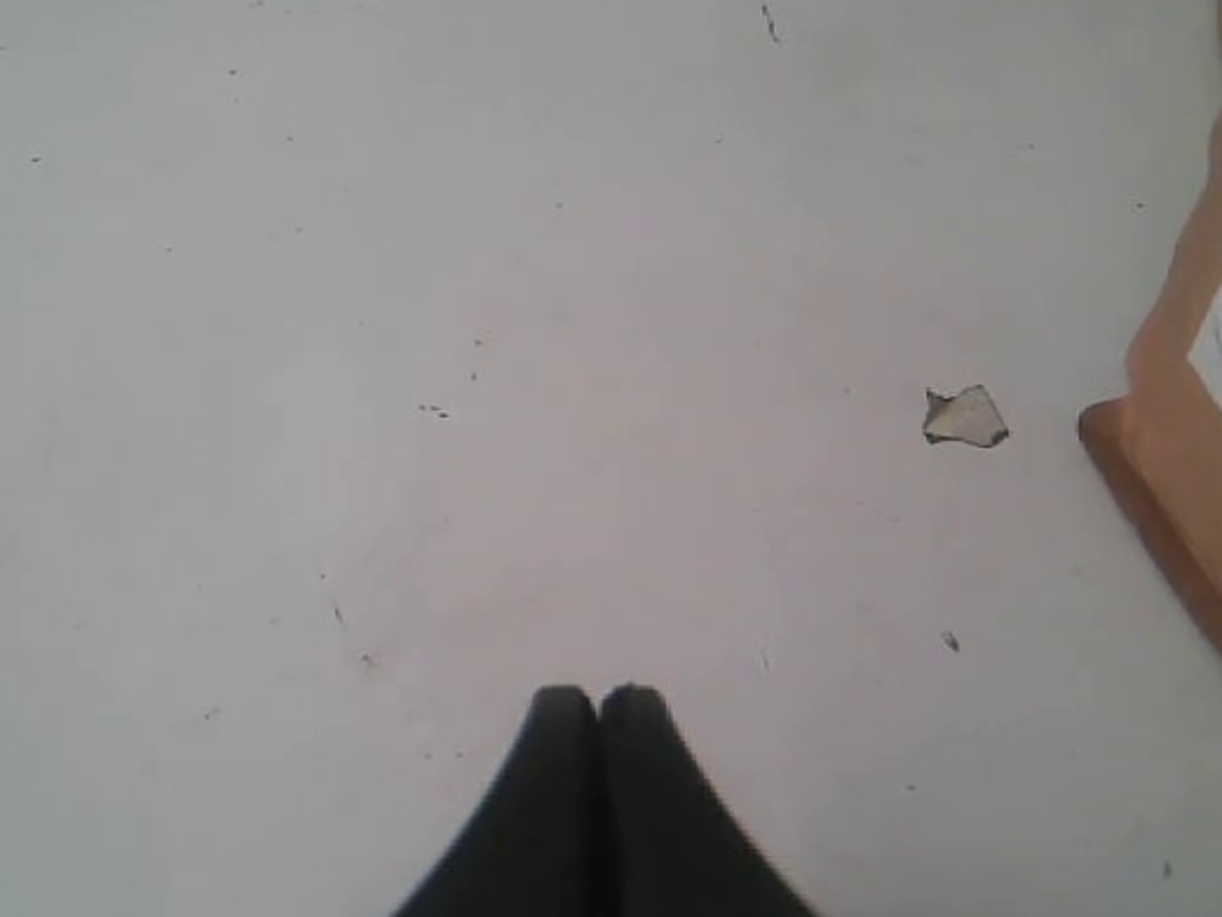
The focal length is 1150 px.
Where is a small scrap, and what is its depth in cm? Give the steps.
Location: (962, 413)
Edges: (925, 416), (1000, 416)
Size in the image = 1000 - 925 = 75 px
Real size: about 1.7 cm
Distance = focal length * real size / size in the image = 1150 * 1.7 / 75 = 26.1 cm
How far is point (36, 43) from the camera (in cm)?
44.3
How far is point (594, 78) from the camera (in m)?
0.396
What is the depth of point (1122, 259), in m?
0.311
